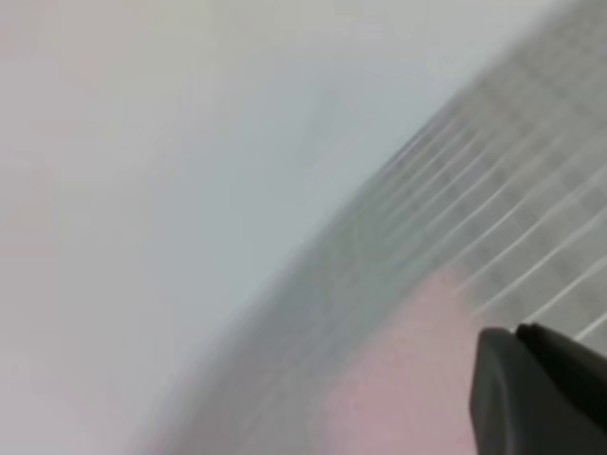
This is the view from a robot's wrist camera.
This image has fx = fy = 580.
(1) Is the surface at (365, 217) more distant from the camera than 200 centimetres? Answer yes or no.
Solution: no
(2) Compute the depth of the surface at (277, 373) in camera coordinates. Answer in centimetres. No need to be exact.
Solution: about 69 centimetres
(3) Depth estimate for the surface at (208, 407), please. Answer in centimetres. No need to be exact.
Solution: about 83 centimetres
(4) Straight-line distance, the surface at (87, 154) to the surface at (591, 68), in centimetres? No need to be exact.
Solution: about 61 centimetres
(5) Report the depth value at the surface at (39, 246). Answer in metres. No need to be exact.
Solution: about 0.87 metres
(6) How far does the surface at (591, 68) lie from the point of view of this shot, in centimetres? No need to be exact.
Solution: about 51 centimetres
